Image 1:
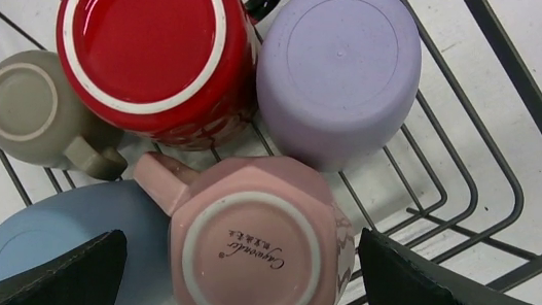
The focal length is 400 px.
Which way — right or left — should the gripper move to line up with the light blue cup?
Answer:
left
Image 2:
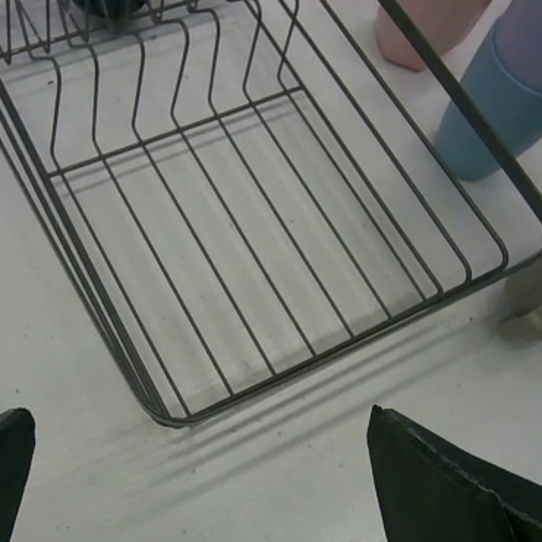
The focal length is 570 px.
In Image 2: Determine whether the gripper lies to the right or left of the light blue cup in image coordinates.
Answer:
left
